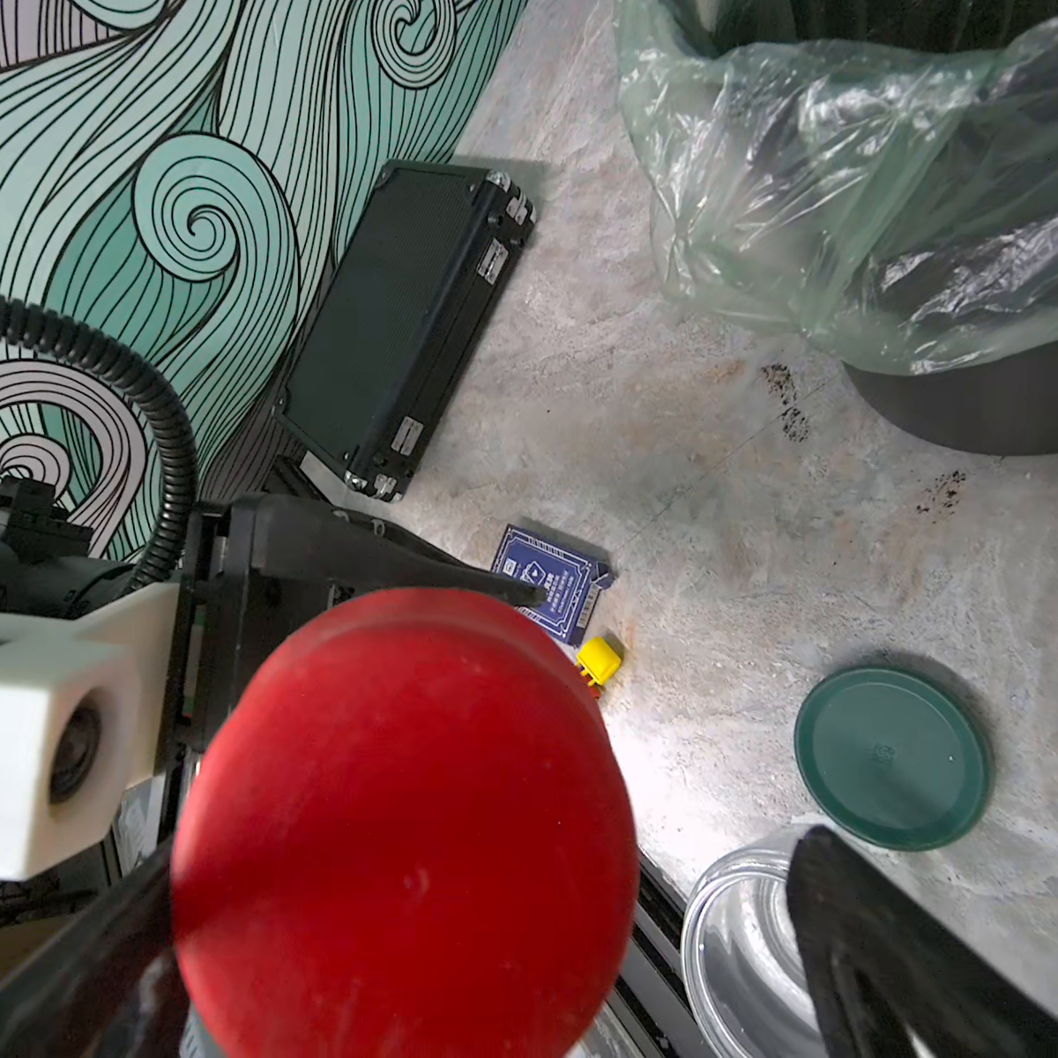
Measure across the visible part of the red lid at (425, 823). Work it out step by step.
Real span ≈ 6.2 cm
Edges: (179, 823), (634, 823)
Span in the image = 634 - 179 = 455 px
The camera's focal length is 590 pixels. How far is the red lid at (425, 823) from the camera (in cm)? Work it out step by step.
Depth = focal length × real span / span in the image = 590 × 6.2 / 455 = 8.0 cm
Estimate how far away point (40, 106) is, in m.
0.489
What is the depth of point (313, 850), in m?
0.074
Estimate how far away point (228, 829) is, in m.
0.076
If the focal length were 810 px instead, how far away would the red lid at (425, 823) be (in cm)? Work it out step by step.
Depth = focal length × real span / span in the image = 810 × 6.2 / 455 = 11.0 cm
